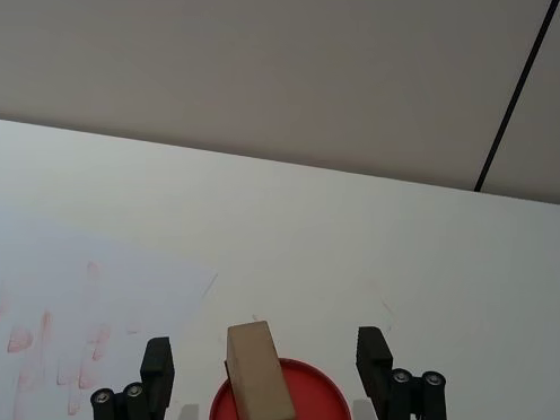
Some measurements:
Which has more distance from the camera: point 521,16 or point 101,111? Point 101,111
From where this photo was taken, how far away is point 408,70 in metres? 0.353 m
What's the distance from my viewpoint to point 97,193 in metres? 0.336 m
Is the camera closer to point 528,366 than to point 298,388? No
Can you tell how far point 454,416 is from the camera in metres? 0.227 m
